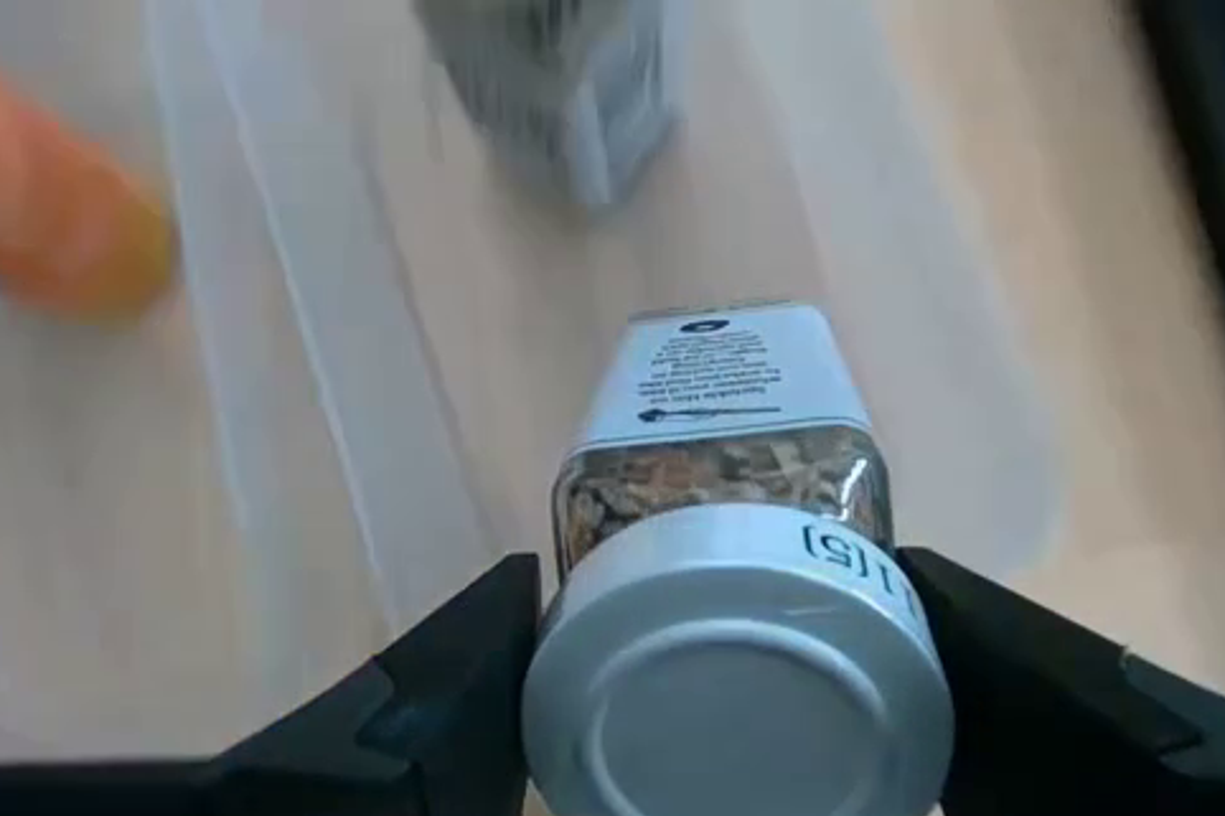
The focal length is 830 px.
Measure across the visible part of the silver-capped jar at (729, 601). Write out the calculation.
True size ≈ 3.6 cm
Edges: (540, 649), (893, 560)
Apparent size = √((893 - 540)² + (649 - 560)²) = 364 px
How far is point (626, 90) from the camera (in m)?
0.175
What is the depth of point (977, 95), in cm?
24.1
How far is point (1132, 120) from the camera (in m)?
0.236
